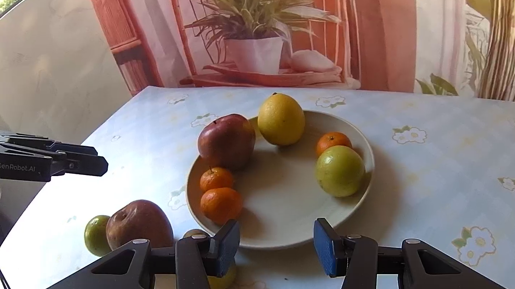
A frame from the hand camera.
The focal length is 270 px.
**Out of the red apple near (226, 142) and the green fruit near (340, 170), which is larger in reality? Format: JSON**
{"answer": "red apple"}

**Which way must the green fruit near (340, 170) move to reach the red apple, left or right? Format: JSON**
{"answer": "left"}

